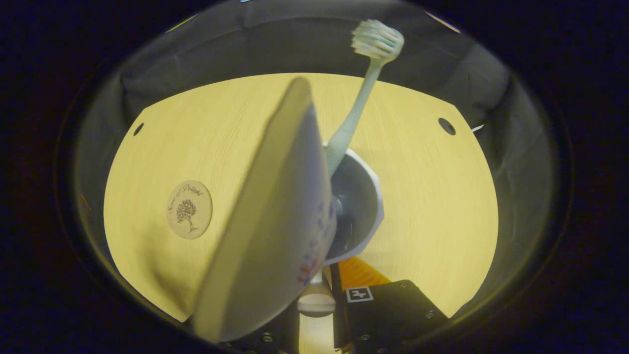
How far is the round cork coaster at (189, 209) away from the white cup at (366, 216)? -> 216 mm or so.
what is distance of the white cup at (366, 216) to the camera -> It's 101 mm away.
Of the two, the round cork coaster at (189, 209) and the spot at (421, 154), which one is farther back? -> I think the spot at (421, 154).
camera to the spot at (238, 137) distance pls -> Its depth is about 210 mm.
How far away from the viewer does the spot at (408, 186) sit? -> I'd estimate 191 mm.
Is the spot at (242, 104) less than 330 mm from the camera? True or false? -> True
